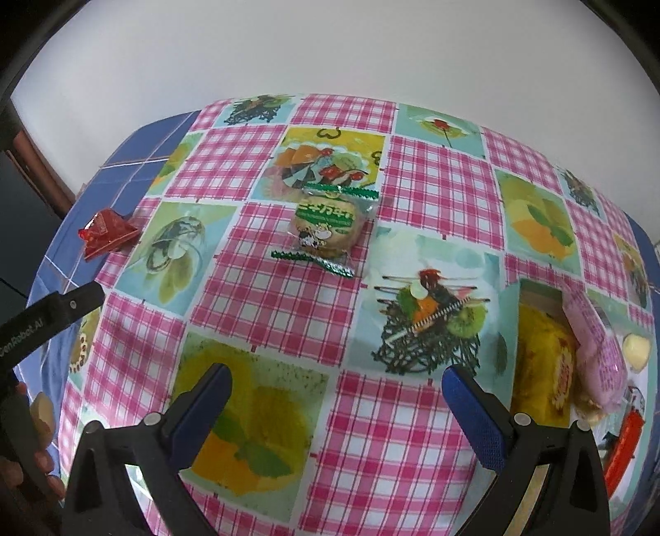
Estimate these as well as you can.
Of the glossy pink-check oilcloth located at column 289, row 297 and pixel column 456, row 187, the one with the larger depth is pixel column 456, row 187.
The Euclidean distance from pixel column 230, row 428 to the glossy pink-check oilcloth located at column 289, row 297 measures 4.2 inches.
By my estimate, pixel column 372, row 403 is 6.0 inches from the camera.
Pixel column 265, row 418 has a depth from the camera of 5.9 inches.
Of pixel column 484, row 141 and pixel column 394, row 334, the shallower in depth is pixel column 394, row 334.
In the comparison between pixel column 265, row 260 and pixel column 230, row 428, the closer to the camera is pixel column 230, row 428.
